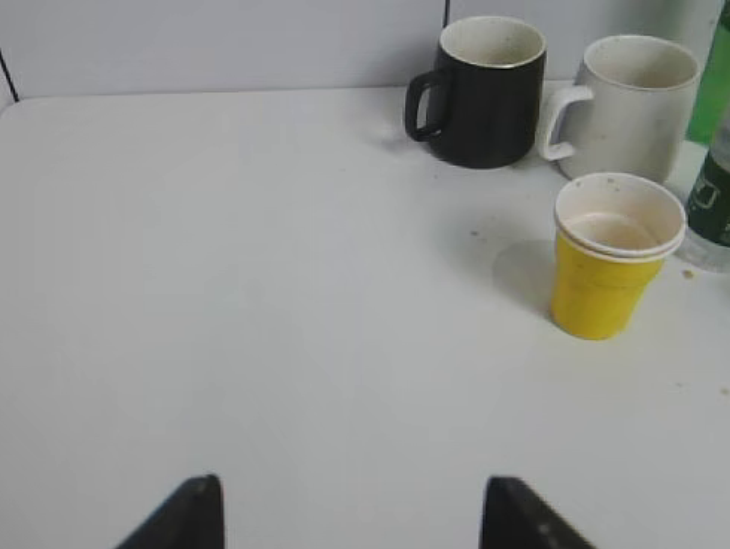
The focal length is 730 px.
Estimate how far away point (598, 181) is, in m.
0.448
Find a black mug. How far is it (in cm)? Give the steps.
Position in the image: (483, 88)
Endpoints: (409, 82), (539, 99)
Apparent size = √((539 − 409)² + (99 − 82)²) = 131 px
Actual size ≈ 10.3 cm
Depth = focal length × actual size ÷ apparent size = 730 × 10.3 ÷ 131 = 57.4 cm
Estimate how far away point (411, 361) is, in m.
0.452
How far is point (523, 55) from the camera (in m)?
0.575
